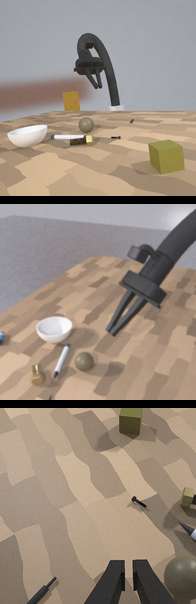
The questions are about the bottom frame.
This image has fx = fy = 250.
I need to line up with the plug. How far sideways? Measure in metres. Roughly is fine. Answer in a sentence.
That's 0.10 m to the left.
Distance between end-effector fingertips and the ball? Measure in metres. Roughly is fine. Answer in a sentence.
The fingertips are 0.11 m from the ball.
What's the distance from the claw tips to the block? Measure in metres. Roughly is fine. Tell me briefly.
Something like 0.31 m.
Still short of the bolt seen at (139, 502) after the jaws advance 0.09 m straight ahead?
yes
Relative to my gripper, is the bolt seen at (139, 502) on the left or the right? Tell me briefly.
Confirmed: right.
